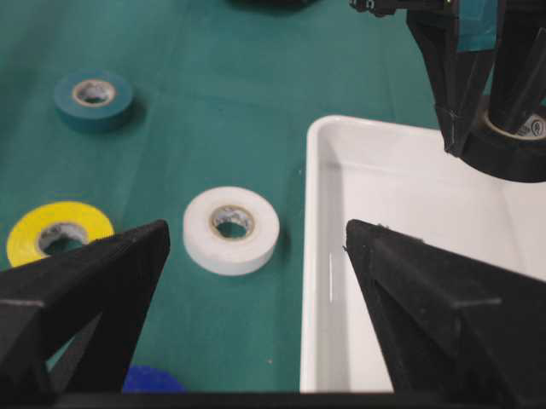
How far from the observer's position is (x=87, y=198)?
455mm

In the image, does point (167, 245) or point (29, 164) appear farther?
point (29, 164)

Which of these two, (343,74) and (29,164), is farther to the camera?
(343,74)

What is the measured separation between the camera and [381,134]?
507 mm

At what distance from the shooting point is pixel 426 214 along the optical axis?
499mm

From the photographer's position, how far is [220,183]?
0.487m

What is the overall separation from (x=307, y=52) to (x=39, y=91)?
0.965 ft

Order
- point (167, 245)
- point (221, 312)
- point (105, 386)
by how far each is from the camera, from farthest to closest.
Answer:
point (221, 312), point (167, 245), point (105, 386)

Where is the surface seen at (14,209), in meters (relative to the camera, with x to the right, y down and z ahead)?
(-0.202, -0.002, 0.436)

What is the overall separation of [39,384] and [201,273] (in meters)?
0.342

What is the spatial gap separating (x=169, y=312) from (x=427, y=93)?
39.3 centimetres

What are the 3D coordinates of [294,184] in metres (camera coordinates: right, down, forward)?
(0.022, -0.025, 0.500)

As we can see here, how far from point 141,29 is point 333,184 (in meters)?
0.293

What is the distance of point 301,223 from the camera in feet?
1.547

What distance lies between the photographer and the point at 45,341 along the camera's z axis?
8.6 cm

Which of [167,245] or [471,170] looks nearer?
[167,245]

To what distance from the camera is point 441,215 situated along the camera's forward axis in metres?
0.501

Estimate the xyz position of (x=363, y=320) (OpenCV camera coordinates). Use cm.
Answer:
(7.1, 8.2, 41.8)

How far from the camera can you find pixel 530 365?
7.7cm

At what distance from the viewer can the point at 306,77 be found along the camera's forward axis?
606 mm

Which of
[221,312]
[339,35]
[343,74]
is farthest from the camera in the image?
[339,35]

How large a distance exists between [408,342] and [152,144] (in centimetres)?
41.7

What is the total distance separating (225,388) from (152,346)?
0.192 feet
